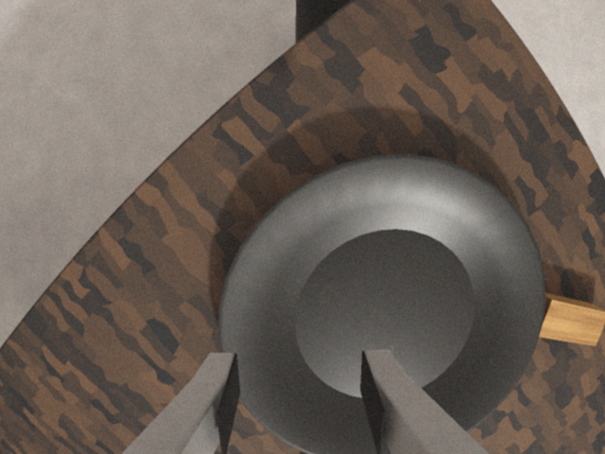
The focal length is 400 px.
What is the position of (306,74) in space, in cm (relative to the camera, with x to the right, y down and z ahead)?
(0.2, -9.0, 22.8)

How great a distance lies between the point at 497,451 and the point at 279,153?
30.2cm

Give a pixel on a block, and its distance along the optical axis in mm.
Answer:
[572, 320], 239 mm

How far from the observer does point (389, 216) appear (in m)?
0.237

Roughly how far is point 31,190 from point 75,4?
0.511m

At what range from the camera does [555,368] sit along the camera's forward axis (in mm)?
270

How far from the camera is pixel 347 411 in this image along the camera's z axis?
26.0cm

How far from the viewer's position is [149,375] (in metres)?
0.261

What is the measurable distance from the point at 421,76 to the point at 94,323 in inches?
10.74

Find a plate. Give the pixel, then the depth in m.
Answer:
(381, 287), 0.248 m

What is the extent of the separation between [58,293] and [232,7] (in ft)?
2.724

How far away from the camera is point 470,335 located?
25.6cm

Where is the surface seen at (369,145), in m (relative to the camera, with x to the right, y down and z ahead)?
(0.040, -0.049, 0.236)

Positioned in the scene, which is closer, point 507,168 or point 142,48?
point 507,168

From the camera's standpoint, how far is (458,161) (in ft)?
0.784

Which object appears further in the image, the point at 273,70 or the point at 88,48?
the point at 88,48

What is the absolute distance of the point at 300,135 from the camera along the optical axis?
0.235m

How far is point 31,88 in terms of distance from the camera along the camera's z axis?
869 millimetres

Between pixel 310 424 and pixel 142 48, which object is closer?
pixel 310 424
